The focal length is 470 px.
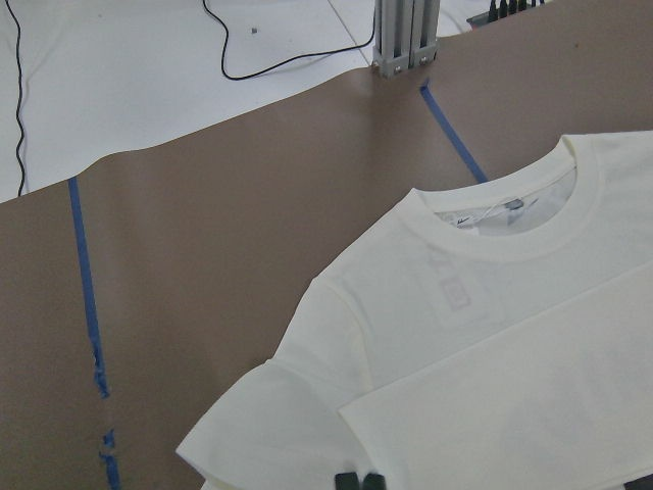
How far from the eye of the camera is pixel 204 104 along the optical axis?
2.334 feet

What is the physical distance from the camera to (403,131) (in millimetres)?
511

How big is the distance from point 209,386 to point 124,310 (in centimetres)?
11.5

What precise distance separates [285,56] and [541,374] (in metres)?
0.590

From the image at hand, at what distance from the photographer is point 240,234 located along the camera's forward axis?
473mm

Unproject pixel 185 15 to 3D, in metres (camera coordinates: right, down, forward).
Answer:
(-0.243, -0.397, 0.811)

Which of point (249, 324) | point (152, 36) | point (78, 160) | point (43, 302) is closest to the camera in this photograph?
point (249, 324)

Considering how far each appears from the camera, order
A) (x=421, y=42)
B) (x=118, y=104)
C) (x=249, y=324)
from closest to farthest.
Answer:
(x=249, y=324) < (x=421, y=42) < (x=118, y=104)

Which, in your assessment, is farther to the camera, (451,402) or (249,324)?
(249,324)

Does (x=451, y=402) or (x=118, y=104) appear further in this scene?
(x=118, y=104)

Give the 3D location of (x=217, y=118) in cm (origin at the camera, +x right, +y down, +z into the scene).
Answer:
(-16.0, -18.9, 69.6)

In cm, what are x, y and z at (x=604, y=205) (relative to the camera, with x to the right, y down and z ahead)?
(26.1, -4.0, 44.6)

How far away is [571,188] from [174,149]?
417mm

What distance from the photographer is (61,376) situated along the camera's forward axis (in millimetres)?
423

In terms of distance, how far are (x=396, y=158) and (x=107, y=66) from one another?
1.794 ft

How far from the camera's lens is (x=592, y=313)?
398mm

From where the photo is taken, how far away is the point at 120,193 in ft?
1.678

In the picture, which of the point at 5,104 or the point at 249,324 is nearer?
the point at 249,324

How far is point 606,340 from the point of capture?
1.264ft

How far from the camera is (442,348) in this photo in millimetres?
398

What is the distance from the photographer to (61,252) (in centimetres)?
48.4

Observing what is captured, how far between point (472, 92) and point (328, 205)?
0.697 feet

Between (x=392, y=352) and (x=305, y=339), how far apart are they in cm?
7.6
